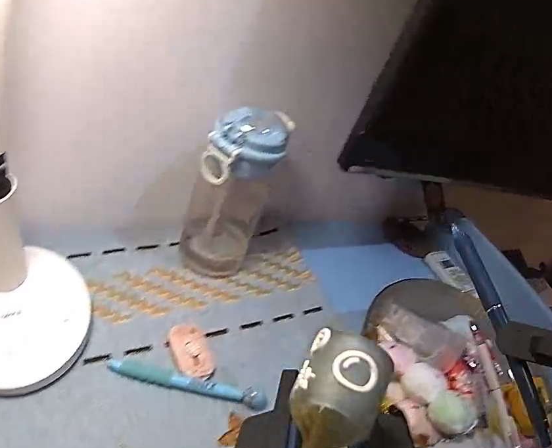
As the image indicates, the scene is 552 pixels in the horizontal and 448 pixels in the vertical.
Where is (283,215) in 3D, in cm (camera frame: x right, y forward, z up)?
(1.0, 54.8, 1.2)

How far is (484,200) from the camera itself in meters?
0.770

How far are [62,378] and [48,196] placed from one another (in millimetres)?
178

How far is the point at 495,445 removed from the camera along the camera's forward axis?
283 millimetres

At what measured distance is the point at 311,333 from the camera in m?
0.418

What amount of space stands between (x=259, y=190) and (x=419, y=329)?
7.97 inches

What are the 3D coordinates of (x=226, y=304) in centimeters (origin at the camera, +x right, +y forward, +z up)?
(-5.2, 41.2, -8.2)

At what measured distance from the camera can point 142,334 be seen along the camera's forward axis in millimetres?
350

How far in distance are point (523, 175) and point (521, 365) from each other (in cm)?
47.0

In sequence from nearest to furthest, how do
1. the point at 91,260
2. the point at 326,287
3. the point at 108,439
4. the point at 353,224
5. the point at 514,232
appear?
the point at 108,439, the point at 91,260, the point at 326,287, the point at 353,224, the point at 514,232

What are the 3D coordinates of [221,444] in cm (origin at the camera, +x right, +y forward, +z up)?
(-4.9, 29.2, -17.6)

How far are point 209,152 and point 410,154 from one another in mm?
202

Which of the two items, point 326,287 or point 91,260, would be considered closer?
point 91,260

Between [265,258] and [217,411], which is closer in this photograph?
[217,411]

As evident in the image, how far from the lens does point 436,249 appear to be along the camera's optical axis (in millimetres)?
633

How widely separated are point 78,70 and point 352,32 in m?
0.272

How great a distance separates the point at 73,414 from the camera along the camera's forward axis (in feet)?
0.878

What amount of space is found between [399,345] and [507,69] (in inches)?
12.48

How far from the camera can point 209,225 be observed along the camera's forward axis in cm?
40.3

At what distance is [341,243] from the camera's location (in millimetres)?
567

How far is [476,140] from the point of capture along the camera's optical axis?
1.407 ft

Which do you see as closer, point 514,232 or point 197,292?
point 197,292

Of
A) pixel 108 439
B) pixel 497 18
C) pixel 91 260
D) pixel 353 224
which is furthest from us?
pixel 353 224
